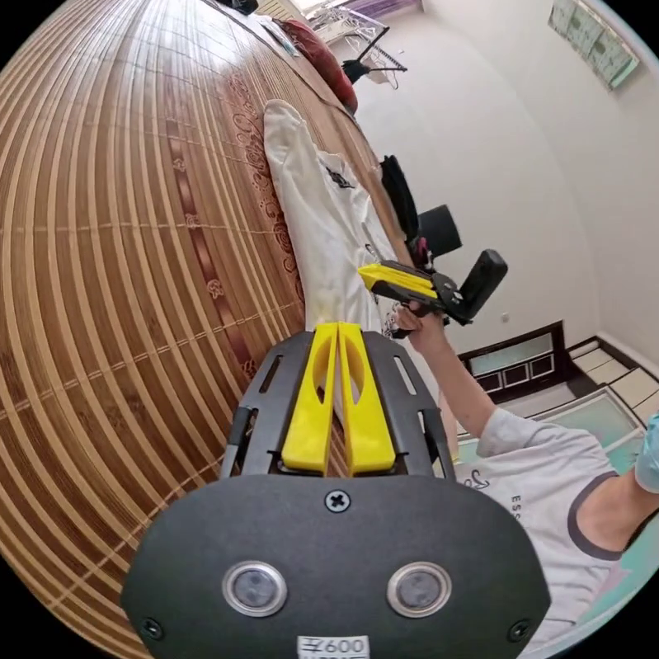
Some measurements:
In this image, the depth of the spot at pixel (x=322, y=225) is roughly 29.2 cm.
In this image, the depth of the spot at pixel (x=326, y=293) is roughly 25.9 cm.
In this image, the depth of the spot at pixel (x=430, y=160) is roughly 245.7 cm.
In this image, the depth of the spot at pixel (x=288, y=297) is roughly 23.9 cm.
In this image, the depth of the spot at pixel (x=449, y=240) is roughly 228.7 cm.
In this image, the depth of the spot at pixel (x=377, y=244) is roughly 59.8 cm.
